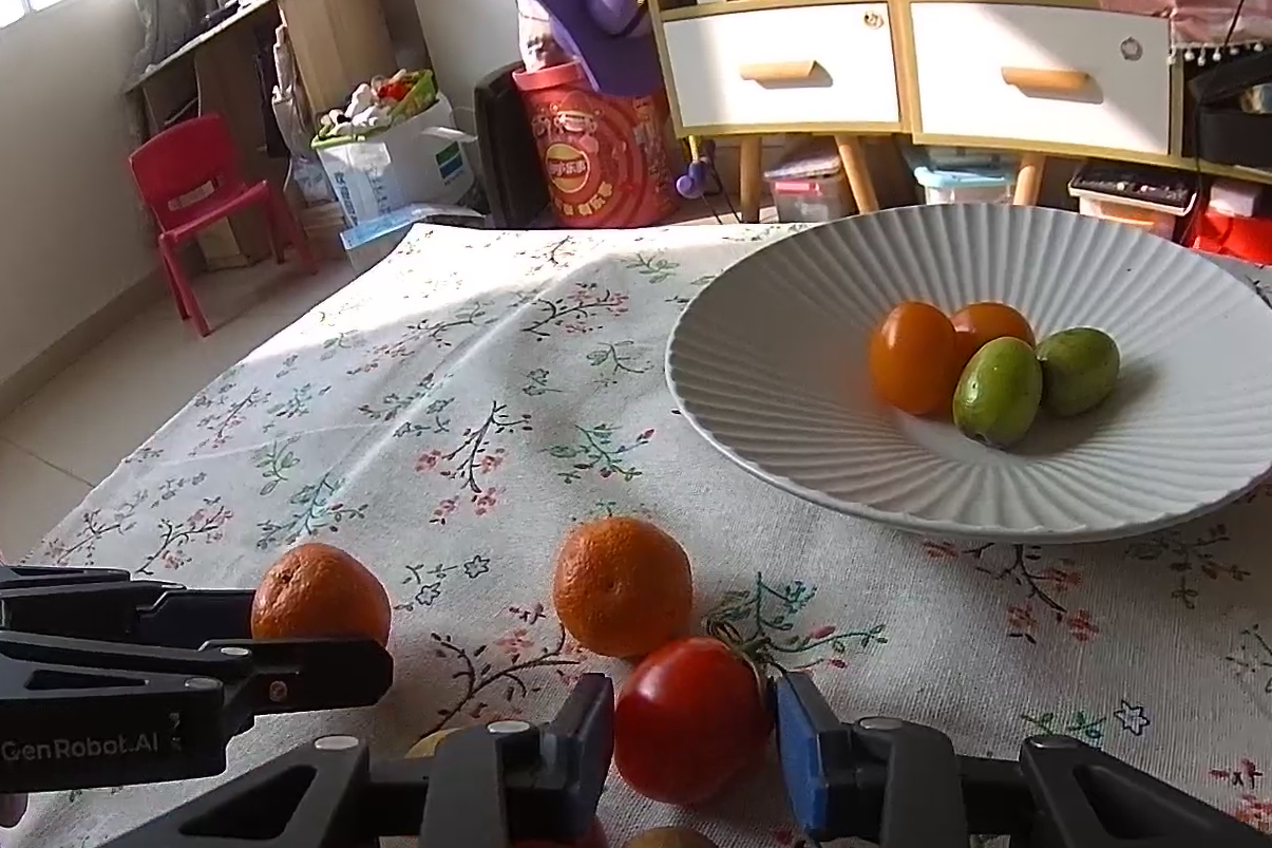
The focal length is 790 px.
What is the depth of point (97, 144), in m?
1.615
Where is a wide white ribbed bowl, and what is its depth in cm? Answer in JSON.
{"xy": [765, 360], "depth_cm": 25.4}
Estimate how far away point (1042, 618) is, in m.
0.181
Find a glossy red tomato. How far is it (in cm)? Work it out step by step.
Pixel: (689, 713)
Endpoints: (620, 774), (753, 669)
Span in pixels = √((753 - 620)² + (774 - 669)²) = 169 px
Physical span ≈ 3.2 cm
Depth = focal length · physical span / span in pixels = 790 · 3.2 / 169 = 15.0 cm
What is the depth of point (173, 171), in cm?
149.9
